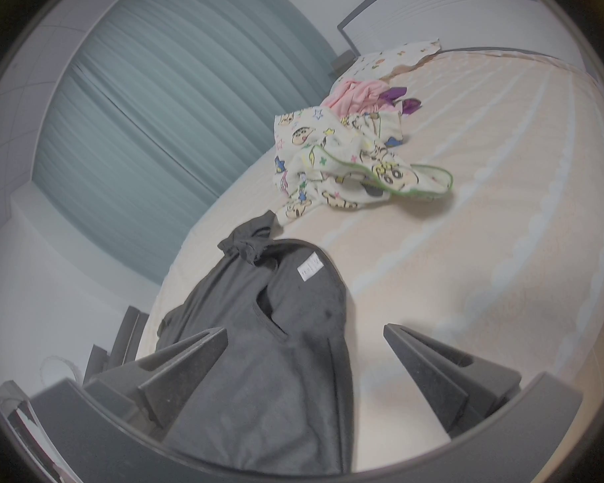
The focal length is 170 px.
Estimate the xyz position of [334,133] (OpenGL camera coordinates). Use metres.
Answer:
(0.062, 0.209, -0.299)

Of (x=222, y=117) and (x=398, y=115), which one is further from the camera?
(x=222, y=117)

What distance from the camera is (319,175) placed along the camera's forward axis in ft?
0.84

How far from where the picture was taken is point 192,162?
1.31 meters

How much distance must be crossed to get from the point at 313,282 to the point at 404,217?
0.396ft

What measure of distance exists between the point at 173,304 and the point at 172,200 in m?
1.43

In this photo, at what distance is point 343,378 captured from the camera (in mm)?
105

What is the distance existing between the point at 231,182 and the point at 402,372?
5.678ft

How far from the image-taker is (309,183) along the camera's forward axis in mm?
262

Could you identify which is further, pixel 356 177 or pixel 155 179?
pixel 155 179

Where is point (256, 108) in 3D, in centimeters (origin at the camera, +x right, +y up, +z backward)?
(-38.3, 111.6, -120.3)

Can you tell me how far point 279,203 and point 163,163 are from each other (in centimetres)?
160.4

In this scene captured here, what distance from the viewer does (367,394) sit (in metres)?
0.09

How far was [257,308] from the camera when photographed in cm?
21.1

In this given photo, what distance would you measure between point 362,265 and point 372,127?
0.23 metres

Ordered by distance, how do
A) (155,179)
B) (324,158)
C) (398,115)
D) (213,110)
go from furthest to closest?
(155,179) → (213,110) → (398,115) → (324,158)

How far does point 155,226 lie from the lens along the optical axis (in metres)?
1.52

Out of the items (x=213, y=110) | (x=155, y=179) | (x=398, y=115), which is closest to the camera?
(x=398, y=115)

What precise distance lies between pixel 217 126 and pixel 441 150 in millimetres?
1609

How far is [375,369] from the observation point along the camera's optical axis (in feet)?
0.33

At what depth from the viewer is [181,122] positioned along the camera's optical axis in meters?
1.09

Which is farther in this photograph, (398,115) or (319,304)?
(398,115)

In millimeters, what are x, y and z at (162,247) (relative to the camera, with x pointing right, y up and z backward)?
(-1659, -67, -1691)
